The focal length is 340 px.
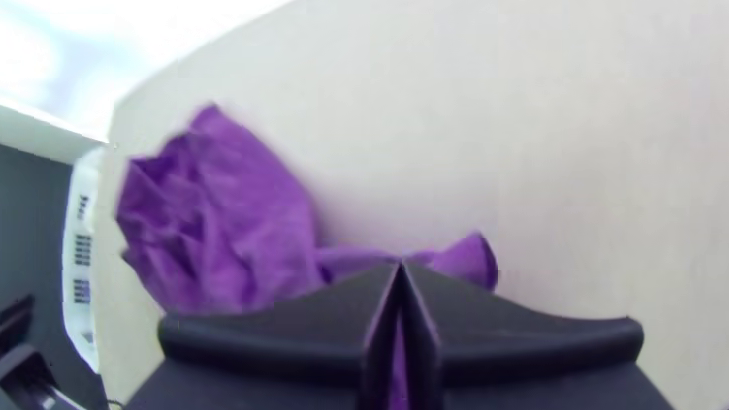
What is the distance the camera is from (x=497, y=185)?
220 mm

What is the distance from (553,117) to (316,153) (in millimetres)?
197

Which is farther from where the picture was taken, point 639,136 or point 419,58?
point 419,58

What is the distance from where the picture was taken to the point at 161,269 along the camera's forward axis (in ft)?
0.95

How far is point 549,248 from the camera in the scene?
7.76 inches

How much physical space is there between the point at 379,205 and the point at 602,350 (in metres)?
0.23

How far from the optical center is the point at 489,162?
225mm

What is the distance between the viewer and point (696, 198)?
0.15 m

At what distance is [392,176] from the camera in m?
0.26

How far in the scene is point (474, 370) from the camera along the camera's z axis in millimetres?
37

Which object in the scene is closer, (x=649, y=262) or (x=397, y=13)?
(x=649, y=262)

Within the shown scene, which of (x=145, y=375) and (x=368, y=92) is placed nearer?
(x=368, y=92)

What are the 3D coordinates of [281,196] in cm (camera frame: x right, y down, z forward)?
(-6.8, -0.6, 27.5)

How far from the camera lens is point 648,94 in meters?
0.17

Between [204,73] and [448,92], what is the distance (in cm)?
36.0

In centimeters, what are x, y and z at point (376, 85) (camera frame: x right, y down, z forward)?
(0.9, -10.2, 28.1)

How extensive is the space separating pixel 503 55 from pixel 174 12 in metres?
0.51

